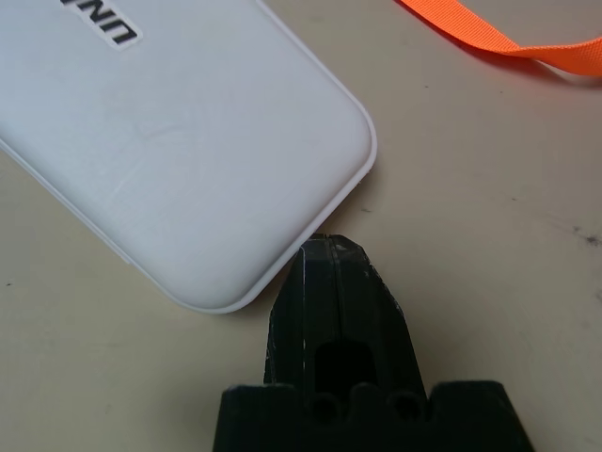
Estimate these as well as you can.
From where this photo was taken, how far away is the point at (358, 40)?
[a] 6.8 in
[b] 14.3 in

[a] 6.8 in

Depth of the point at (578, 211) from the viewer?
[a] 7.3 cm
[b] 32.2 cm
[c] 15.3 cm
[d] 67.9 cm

[c] 15.3 cm

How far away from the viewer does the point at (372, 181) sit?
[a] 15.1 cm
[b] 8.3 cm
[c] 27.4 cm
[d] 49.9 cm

[a] 15.1 cm

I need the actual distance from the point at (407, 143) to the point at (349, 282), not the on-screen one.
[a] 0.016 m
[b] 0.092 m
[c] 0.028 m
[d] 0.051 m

[b] 0.092 m

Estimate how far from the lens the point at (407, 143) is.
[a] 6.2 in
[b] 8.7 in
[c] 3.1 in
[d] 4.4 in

[a] 6.2 in

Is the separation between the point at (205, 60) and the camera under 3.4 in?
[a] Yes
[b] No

[b] No

